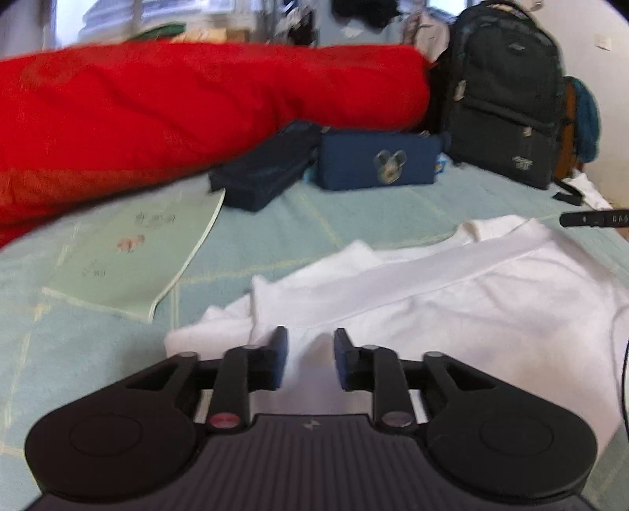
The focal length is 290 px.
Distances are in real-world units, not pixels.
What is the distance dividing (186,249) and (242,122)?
24.2cm

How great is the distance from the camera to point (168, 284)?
229 millimetres

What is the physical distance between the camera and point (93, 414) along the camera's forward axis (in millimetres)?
50

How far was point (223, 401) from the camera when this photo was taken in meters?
0.068

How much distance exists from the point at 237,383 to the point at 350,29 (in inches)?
73.16

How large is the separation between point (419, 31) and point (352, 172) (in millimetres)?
1789

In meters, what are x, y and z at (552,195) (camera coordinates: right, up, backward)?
(0.523, 0.152, -0.464)

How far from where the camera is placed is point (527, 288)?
0.725ft

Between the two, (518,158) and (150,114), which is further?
(518,158)

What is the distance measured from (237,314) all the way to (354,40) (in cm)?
178.6

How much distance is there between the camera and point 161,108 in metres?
0.354

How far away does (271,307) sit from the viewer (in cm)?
19.3

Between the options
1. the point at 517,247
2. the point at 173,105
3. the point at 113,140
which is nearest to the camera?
the point at 517,247

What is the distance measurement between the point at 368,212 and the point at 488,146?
39.2cm

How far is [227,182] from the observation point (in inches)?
12.95

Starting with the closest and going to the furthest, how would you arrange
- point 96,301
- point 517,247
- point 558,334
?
1. point 558,334
2. point 96,301
3. point 517,247

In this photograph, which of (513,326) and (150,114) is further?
(150,114)

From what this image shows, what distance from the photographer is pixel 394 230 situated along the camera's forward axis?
307 mm

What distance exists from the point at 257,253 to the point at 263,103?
28.6cm

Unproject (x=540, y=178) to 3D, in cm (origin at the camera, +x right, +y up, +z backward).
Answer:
(50.1, 19.2, -47.7)

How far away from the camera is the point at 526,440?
1.71 inches

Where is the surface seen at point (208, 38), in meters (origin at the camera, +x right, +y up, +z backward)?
(-0.536, 1.177, -1.113)

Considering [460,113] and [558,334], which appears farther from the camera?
[460,113]
